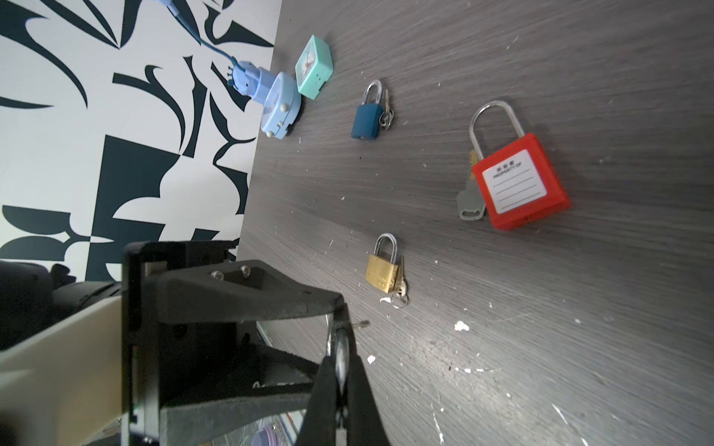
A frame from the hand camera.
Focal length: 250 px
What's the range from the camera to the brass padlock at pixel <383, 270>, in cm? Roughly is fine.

approximately 25 cm

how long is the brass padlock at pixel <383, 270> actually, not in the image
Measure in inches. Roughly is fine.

approximately 2 in

